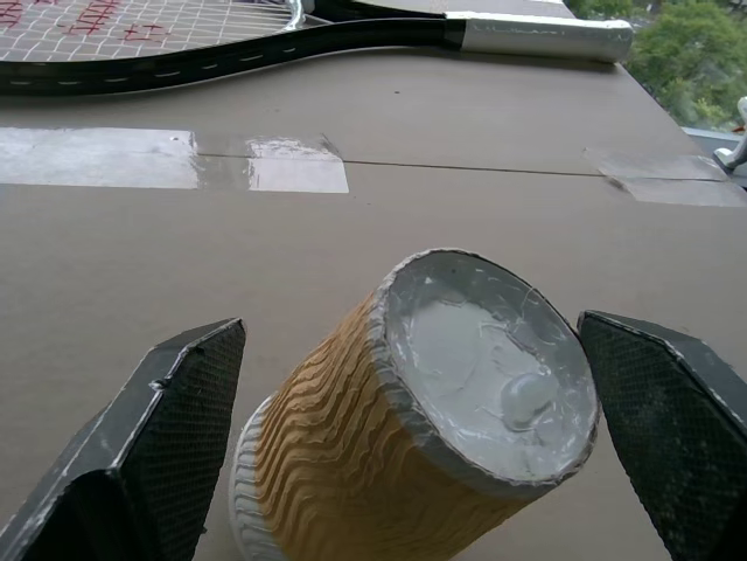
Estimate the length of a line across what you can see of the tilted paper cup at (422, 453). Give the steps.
Physical span ≈ 4.9 cm
Edge pixels: (315, 350), (497, 525)
Span in the image = √((497 - 315)² + (525 - 350)²) = 252 px
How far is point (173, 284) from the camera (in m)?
0.196
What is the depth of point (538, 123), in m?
0.337
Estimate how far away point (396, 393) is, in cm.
7.4
